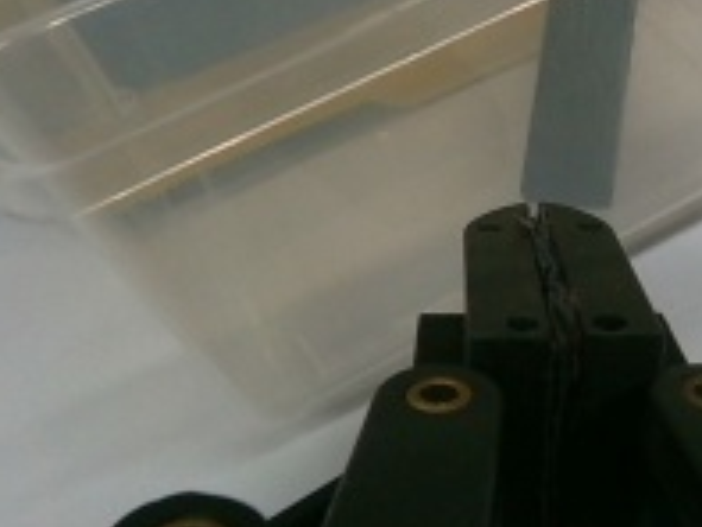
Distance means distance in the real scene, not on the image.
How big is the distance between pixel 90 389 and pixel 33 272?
0.128 ft

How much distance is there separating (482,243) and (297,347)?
6.5 centimetres

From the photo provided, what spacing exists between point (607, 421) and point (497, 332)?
0.014 m

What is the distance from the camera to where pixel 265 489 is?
0.142 m

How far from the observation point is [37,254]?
193mm

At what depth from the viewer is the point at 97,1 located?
0.061m

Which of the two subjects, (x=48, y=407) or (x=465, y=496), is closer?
(x=465, y=496)

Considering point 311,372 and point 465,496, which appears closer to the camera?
point 465,496

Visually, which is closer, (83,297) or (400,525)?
(400,525)

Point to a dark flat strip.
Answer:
[579,87]

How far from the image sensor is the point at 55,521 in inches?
5.88

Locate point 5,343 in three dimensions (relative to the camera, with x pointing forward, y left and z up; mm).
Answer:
(178, 73, -17)

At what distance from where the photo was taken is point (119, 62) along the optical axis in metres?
0.065

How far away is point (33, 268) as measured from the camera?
19.0 cm

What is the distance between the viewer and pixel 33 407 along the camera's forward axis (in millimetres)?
166

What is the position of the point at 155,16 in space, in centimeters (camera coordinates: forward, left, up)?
(6.4, 1.5, 2.0)

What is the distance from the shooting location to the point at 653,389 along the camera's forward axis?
0.232 ft
